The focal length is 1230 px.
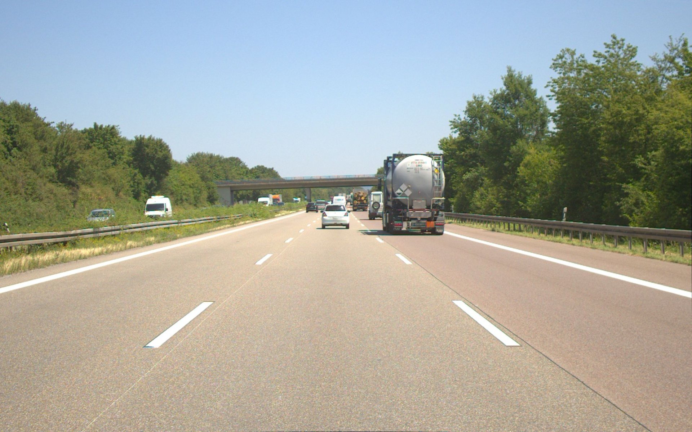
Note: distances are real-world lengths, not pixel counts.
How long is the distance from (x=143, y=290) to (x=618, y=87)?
38776 mm

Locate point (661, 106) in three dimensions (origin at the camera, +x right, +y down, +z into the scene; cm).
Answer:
(1377, -452, 5357)

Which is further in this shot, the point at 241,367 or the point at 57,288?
the point at 57,288

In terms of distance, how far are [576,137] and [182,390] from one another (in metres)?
56.4

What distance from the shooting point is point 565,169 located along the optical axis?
73.5m

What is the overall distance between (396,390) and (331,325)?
5211 mm

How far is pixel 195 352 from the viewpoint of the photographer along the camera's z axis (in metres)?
12.5

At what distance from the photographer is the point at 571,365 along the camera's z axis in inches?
453

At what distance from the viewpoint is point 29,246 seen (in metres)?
34.1

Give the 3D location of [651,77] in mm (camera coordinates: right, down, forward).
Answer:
(13830, -5967, 55471)

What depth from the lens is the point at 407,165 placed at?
193ft

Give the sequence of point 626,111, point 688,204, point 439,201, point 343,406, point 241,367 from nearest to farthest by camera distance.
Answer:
point 343,406
point 241,367
point 688,204
point 626,111
point 439,201

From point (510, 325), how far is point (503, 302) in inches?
137

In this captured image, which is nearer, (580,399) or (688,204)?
(580,399)

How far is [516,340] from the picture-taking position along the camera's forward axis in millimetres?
13644

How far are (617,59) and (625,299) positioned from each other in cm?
4653

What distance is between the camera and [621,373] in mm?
10937

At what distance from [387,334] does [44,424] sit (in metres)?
6.30

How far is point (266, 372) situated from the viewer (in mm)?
11139

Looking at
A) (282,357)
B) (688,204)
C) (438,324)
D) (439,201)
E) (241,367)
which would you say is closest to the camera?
(241,367)

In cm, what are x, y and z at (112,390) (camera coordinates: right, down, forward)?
(-184, 142, 983)

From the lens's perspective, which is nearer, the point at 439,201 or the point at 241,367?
the point at 241,367

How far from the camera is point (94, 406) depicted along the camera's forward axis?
9153 millimetres
